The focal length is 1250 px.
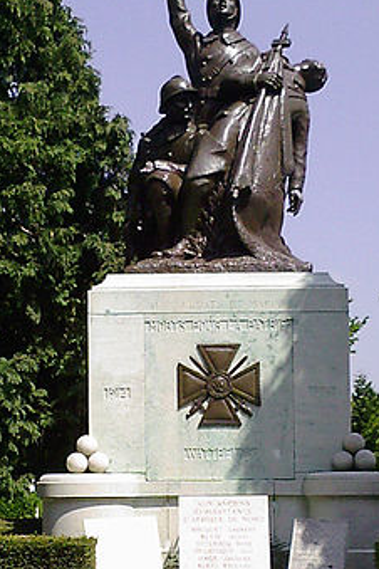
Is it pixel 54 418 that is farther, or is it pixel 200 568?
pixel 54 418

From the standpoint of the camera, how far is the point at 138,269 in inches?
537

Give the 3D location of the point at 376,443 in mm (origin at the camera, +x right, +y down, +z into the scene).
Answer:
(4986, 4248, 33046)

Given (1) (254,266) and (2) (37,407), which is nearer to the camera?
(1) (254,266)

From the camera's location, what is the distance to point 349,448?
12702 millimetres

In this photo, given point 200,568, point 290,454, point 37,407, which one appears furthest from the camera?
point 37,407

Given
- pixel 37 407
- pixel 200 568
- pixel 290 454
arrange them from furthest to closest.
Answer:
1. pixel 37 407
2. pixel 290 454
3. pixel 200 568

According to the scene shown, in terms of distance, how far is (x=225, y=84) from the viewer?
569 inches

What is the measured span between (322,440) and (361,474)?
2.73 feet

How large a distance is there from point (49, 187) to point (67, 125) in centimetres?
120

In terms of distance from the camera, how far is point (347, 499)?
39.2 ft

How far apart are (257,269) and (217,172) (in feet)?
4.10

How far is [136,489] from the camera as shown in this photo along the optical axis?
489 inches

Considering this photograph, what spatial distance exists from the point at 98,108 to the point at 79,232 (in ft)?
8.67

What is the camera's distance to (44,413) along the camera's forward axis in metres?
21.8

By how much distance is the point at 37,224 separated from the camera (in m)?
22.6

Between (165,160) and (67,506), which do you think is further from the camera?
(165,160)

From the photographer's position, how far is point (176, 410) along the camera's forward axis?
12.9 meters

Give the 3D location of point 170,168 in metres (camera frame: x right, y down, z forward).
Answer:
(-0.22, -1.31, 14.16)

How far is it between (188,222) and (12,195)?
8.43 m

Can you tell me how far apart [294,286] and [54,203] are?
10.3 m

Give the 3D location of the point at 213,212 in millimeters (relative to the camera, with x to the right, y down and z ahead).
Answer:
(274, -811, 14032)

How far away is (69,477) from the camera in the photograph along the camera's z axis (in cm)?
1219
